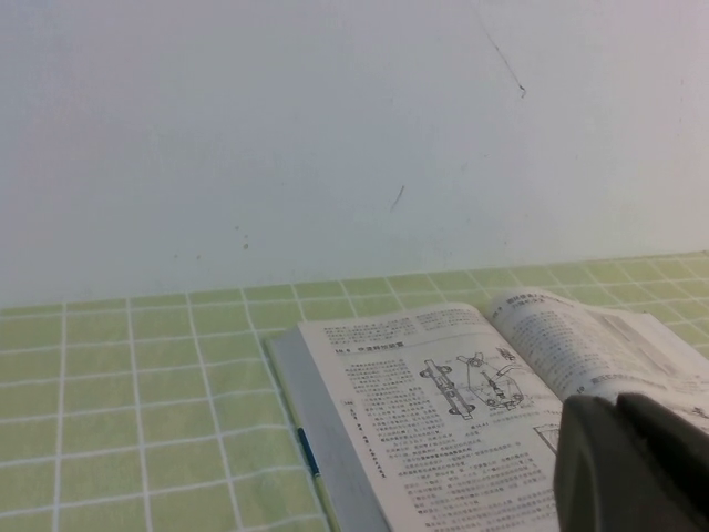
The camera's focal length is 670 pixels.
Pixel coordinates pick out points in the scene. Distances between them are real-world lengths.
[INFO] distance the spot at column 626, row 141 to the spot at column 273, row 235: 395 millimetres
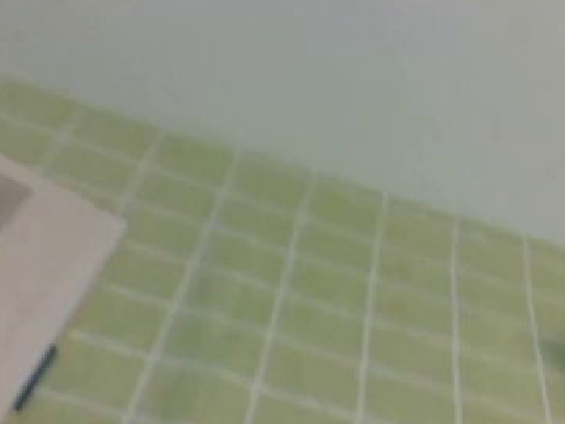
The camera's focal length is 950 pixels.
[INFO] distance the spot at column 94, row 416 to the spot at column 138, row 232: 134 millimetres
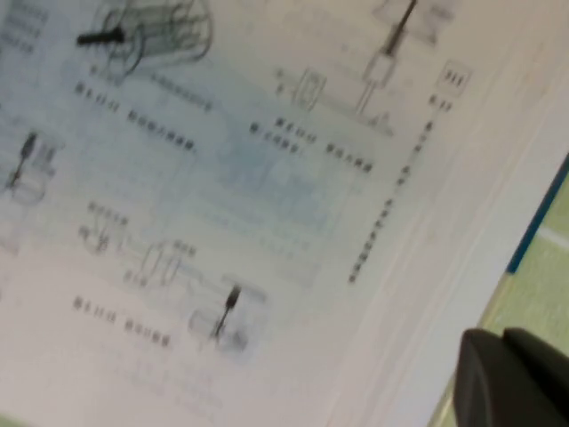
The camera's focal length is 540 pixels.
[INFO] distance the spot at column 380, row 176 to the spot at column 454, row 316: 51 millimetres
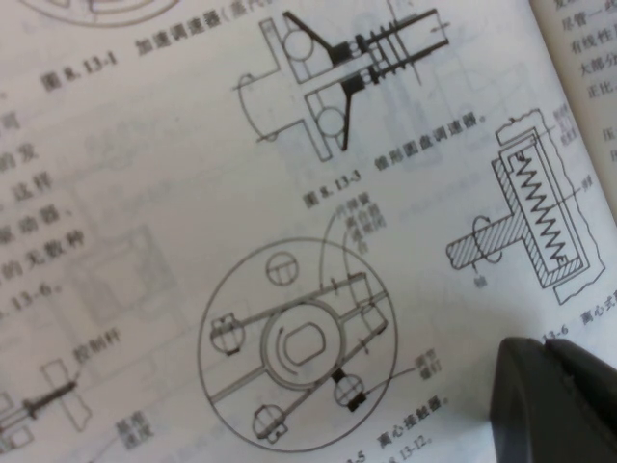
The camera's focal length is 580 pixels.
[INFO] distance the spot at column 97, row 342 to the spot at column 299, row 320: 37 millimetres
